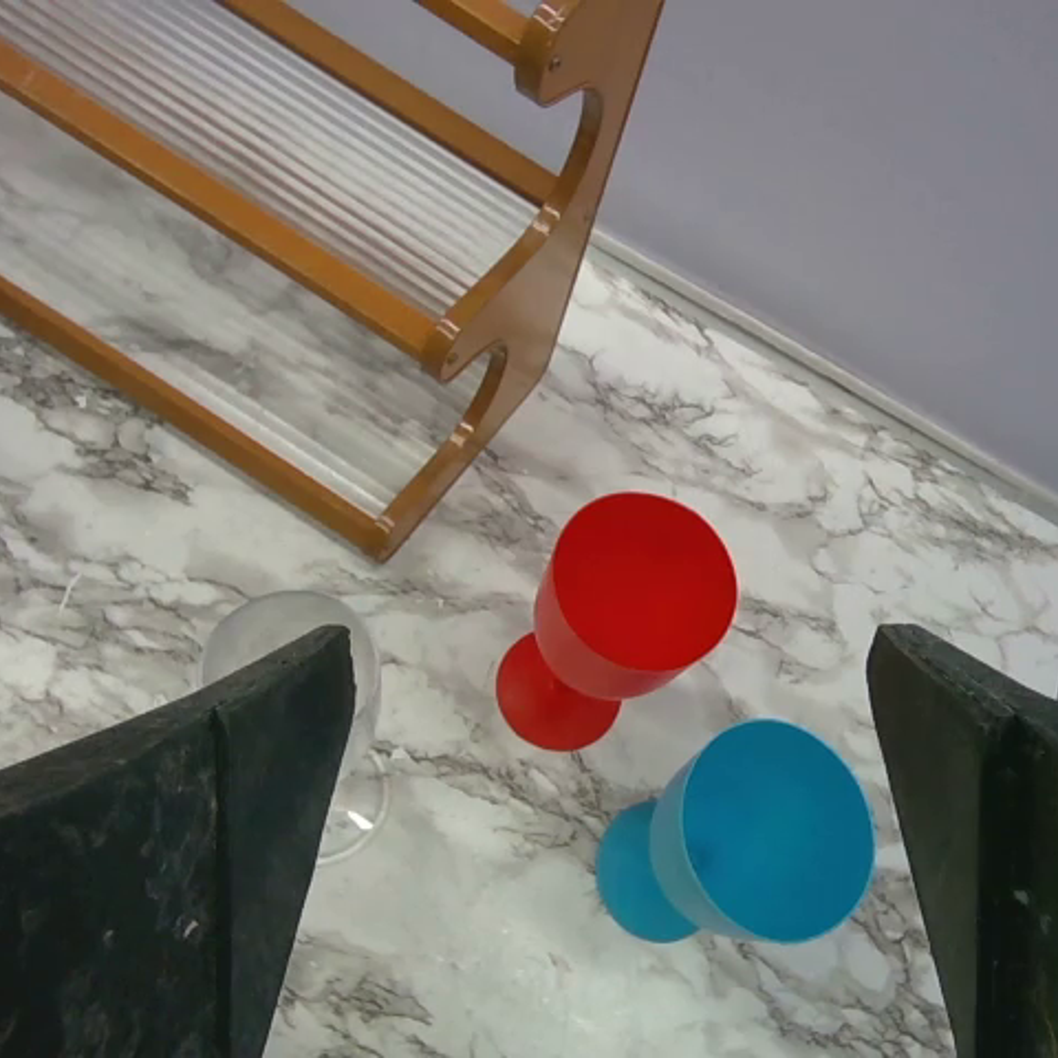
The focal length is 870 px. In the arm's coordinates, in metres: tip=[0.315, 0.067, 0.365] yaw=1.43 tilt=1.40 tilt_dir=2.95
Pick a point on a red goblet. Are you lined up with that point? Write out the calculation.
Red goblet: at (635, 600)
Going straight down, the gripper lands at: (437, 892)
Error right in the image ≈ 0.059 m
Error up in the image ≈ 0.098 m
Image right, in the arm's axes = (cos(yaw), sin(yaw)) = (cos(1.43), sin(1.43)) = (0.140, 0.990)
Image up, in the arm's axes = (-sin(yaw), cos(yaw)) = (-0.990, 0.140)
Move = error right * image right + error up * image up = 0.059 * (0.140, 0.990) + 0.098 * (-0.990, 0.140) = (-0.089, 0.072) m
Target = tip + move = (0.315, 0.067) + (-0.089, 0.072) = (0.226, 0.139) m
Distance to move = sqrt((-0.089)^2 + 0.072^2) = 0.114 m
Lined up (within 0.02 m)? 0.114 >= 0.02, so no
